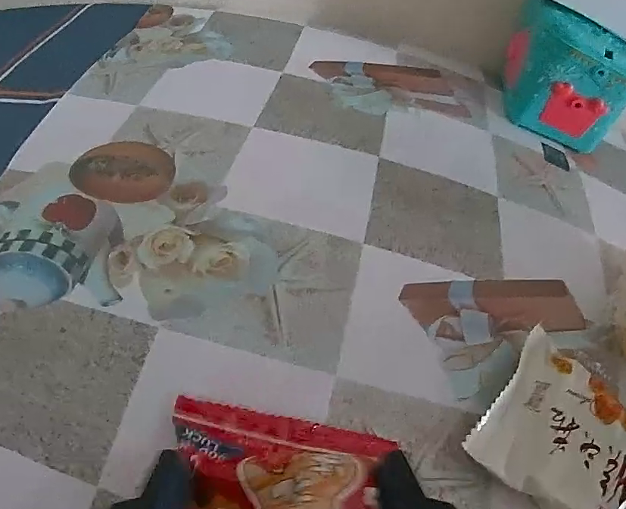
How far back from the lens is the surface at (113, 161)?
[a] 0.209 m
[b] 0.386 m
a
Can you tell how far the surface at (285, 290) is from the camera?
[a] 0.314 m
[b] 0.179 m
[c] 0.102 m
b
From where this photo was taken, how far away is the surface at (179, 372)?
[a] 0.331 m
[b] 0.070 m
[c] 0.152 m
c
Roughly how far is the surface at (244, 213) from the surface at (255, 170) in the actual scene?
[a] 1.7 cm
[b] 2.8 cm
b
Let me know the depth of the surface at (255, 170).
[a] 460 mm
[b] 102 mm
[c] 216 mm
c
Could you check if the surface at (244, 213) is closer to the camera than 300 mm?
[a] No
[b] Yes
b
